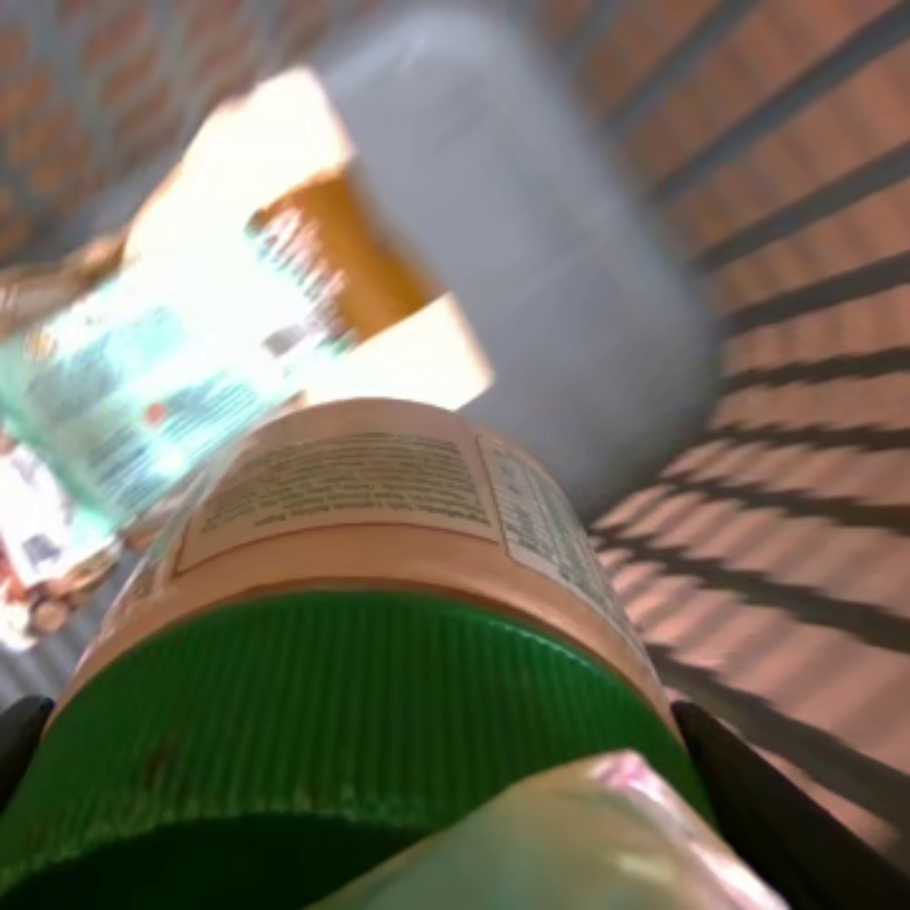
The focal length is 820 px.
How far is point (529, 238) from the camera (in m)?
0.362
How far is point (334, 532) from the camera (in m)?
0.085
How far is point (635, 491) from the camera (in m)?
0.351
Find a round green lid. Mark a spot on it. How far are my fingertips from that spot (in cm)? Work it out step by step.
Where the fingertips would meet: at (338, 747), depth ≈ 9.5 cm
Round green lid: at (319, 719), depth ≈ 6.5 cm
Forward = object depth - fingertip depth = 6.5 - 9.5 = -3.0 cm
Right of the fingertips ≈ -0.1 cm
Down from the fingertips ≈ -1.3 cm
Distance = sqrt(forward^2 + right^2 + down^2) = sqrt((-3.0)^2 + (-0.1)^2 + (-1.3)^2) = 3.3 cm
